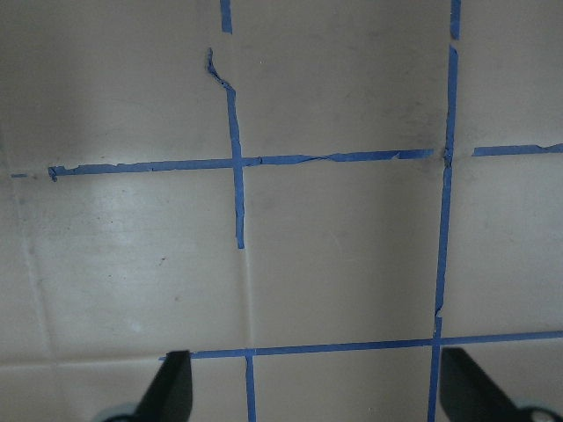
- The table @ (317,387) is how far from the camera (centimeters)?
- 52.5 centimeters
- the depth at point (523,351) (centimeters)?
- 52.3 centimeters
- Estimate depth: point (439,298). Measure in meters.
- 0.500 meters
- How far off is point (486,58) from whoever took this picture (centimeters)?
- 43.3 centimeters
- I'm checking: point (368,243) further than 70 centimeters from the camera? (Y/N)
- N
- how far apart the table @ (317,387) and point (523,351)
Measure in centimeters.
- 27.1 centimeters
